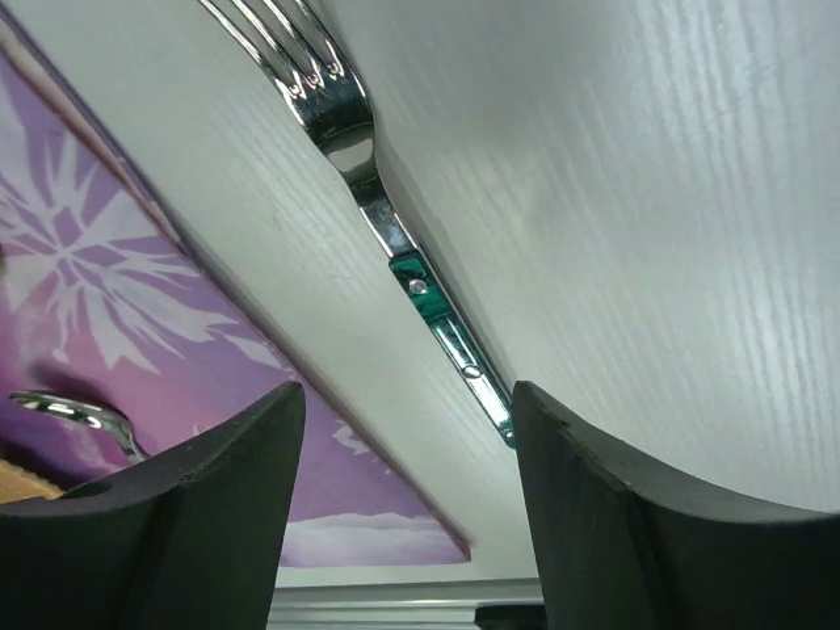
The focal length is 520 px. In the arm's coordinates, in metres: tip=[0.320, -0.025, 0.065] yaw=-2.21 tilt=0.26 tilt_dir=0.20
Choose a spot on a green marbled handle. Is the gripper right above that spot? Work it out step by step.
Green marbled handle: at (412, 269)
Going straight down, the gripper lands at: (432, 297)
Offset right in the picture ≈ -0.007 m
Offset up in the picture ≈ 0.012 m
Picture right, in the arm's axes = (cos(yaw), sin(yaw)) = (cos(-2.21), sin(-2.21)) = (-0.597, -0.803)
Picture up, in the arm's axes = (-sin(yaw), cos(yaw)) = (0.803, -0.597)
Move = offset right × picture right + offset up × picture up = -0.007 × (-0.597, -0.803) + 0.012 × (0.803, -0.597) = (0.014, -0.002) m
Target = tip + move = (0.320, -0.025) + (0.014, -0.002) = (0.334, -0.027) m
Distance to move = √(0.014² + (-0.002)²) = 0.014 m
Lined up (within 0.02 m)? 0.014 < 0.02, so yes
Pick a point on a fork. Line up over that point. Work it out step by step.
Fork: at (319, 85)
Going straight down, the gripper lands at: (432, 297)
Offset right in the picture ≈ -0.035 m
Offset up in the picture ≈ 0.069 m
Picture right, in the arm's axes = (cos(yaw), sin(yaw)) = (cos(-2.21), sin(-2.21)) = (-0.597, -0.803)
Picture up, in the arm's axes = (-sin(yaw), cos(yaw)) = (0.803, -0.597)
Move = offset right × picture right + offset up × picture up = -0.035 × (-0.597, -0.803) + 0.069 × (0.803, -0.597) = (0.076, -0.013) m
Target = tip + move = (0.320, -0.025) + (0.076, -0.013) = (0.396, -0.038) m
Distance to move = √(0.076² + (-0.013)²) = 0.077 m
Lined up to begin with (within 0.02 m)? 0.077 ≥ 0.02, so no
